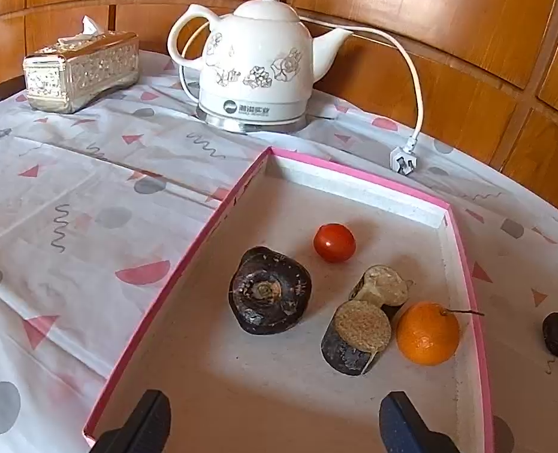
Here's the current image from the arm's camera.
Camera-to-pixel (278, 76) range?
Pixel (278, 76) sits about 16.2 in away.
Camera-to-pixel (343, 197) range?
Pixel (343, 197) sits about 13.7 in away.
Camera-to-pixel (344, 160) range?
Pixel (344, 160) sits about 15.5 in away.
Camera-to-pixel (307, 233) range?
Pixel (307, 233) sits about 11.5 in away.
Camera-to-pixel (189, 194) range?
Pixel (189, 194) sits about 12.6 in away.
Camera-to-pixel (81, 109) range?
Pixel (81, 109) sits about 18.6 in away.
What depth does the camera see pixel (193, 185) at?
Around 13.0 in.
Please give distance of pixel (81, 109) from pixel (343, 197).
Close to 15.8 in.
